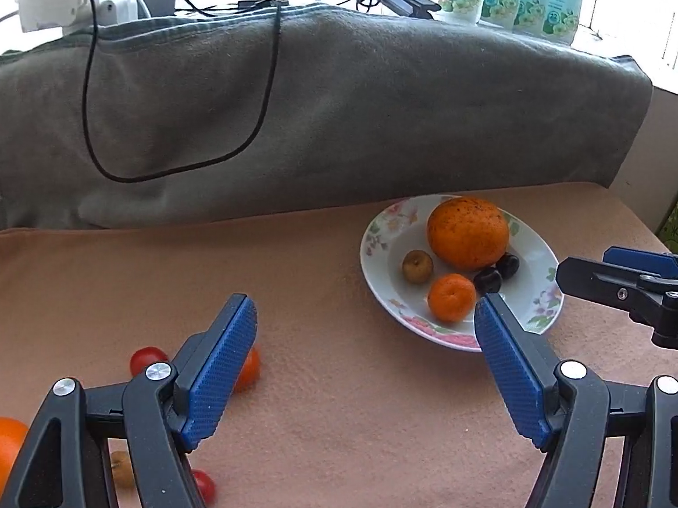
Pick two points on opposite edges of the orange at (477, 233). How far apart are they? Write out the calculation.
Physical span: about 6.9 cm
Edges: (427, 233), (508, 233)
Span in the image = 508 - 427 = 81 px
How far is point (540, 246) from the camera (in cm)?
31.0
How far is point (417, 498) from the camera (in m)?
0.156
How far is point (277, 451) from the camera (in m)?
0.177
